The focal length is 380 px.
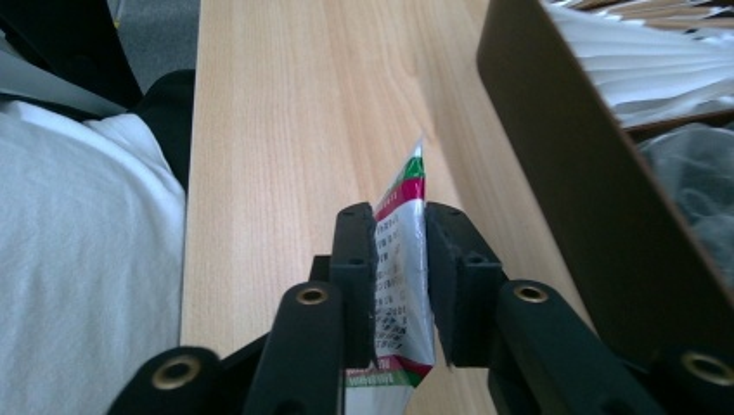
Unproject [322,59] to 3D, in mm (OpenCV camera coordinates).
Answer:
(-26, -88, 224)

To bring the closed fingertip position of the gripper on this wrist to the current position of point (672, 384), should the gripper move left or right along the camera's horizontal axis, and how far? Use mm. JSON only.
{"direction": "right", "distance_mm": 33}

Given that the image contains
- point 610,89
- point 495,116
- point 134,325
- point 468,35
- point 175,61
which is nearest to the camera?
point 610,89

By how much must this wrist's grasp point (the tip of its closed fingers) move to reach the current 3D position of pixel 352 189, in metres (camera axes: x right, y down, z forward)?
(-0.016, -0.015, 0.069)

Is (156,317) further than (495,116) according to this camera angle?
No

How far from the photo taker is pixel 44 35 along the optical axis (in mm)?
303

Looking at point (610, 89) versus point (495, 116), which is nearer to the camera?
point (610, 89)

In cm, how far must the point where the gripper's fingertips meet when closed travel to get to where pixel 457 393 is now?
7.3

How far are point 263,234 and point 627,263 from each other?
5.57 inches

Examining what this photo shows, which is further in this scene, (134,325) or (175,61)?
(175,61)

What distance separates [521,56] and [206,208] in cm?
16.0

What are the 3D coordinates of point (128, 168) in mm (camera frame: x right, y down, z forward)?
(-129, -21, 203)

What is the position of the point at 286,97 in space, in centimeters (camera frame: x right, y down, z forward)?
(-4.5, -6.2, 21.1)

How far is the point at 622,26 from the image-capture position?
149mm

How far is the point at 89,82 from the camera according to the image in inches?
13.65

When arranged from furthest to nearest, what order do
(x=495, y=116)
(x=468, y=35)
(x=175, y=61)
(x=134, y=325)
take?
1. (x=175, y=61)
2. (x=468, y=35)
3. (x=495, y=116)
4. (x=134, y=325)

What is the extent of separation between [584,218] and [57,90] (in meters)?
0.37

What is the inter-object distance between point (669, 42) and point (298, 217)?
6.51 inches

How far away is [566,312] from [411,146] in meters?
0.14

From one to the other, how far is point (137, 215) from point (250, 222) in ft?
0.20

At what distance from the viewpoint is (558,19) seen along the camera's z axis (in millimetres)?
154

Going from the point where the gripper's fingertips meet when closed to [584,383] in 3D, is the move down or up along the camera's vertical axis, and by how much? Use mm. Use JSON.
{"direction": "down", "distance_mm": 16}

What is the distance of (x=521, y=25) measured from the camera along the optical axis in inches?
6.25

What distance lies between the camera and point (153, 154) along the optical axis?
0.803ft

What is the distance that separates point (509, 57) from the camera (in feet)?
0.57

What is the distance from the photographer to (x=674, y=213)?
101 mm

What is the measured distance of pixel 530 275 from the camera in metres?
0.16
